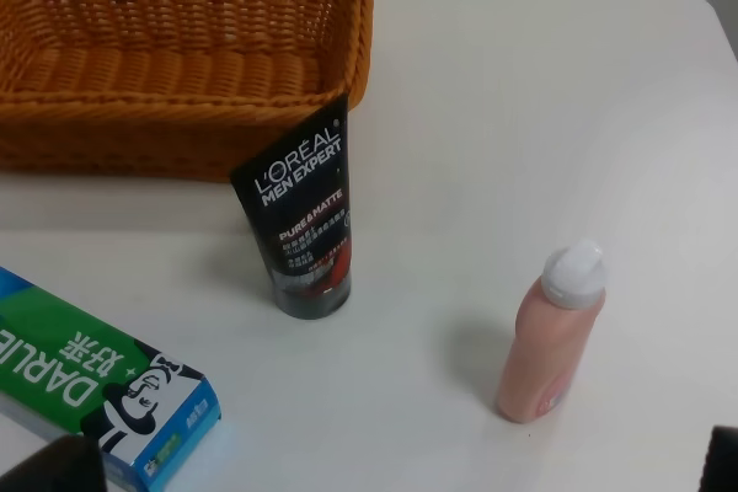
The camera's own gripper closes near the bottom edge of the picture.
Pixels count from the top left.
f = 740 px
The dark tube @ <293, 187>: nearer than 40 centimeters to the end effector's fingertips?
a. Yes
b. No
a. Yes
